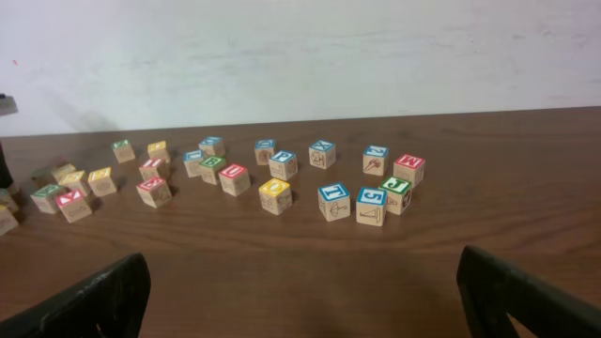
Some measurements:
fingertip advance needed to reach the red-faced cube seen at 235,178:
29.6 cm.
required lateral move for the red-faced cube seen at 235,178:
Left.
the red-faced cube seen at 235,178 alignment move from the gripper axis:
Left: 8.6 cm, then down: 11.4 cm.
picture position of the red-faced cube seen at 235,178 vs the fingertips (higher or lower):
Higher.
